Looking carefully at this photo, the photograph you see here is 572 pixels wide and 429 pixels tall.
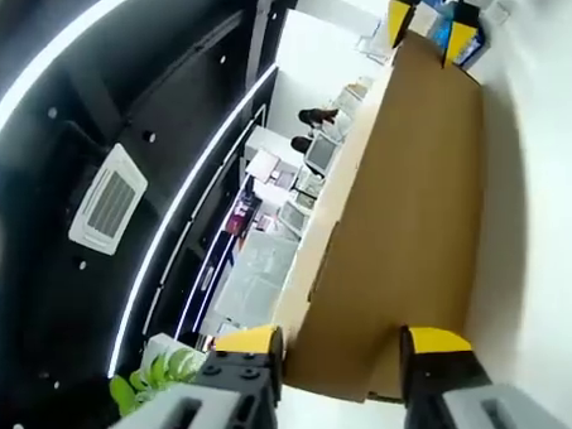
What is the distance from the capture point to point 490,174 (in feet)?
0.509

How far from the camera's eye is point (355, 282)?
0.379ft

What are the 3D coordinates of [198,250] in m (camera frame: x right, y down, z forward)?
(-1.964, 0.786, 5.676)

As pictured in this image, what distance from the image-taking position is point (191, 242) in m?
5.425

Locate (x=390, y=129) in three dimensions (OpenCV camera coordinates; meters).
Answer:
(0.061, -0.052, 0.144)

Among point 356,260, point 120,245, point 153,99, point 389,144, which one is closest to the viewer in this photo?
point 356,260

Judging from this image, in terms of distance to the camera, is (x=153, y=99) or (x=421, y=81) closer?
(x=421, y=81)

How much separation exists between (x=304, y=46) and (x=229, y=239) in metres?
4.209

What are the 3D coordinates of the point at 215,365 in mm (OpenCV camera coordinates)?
(-27, 52, 80)

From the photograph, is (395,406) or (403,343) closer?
(403,343)

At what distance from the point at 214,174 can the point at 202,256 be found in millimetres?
1805

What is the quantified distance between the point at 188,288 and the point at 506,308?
19.739ft

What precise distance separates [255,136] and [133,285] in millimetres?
3888

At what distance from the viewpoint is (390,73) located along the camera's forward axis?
0.532ft

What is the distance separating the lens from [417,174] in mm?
141

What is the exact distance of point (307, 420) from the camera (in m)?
0.266

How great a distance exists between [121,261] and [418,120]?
363.1 centimetres

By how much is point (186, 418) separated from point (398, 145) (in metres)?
0.163

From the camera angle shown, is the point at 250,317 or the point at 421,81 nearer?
the point at 421,81

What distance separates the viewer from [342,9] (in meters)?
3.455

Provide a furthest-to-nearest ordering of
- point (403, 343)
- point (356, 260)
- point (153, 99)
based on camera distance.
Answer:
point (153, 99), point (356, 260), point (403, 343)

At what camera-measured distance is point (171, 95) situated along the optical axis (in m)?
2.766

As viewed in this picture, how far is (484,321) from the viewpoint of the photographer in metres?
0.111
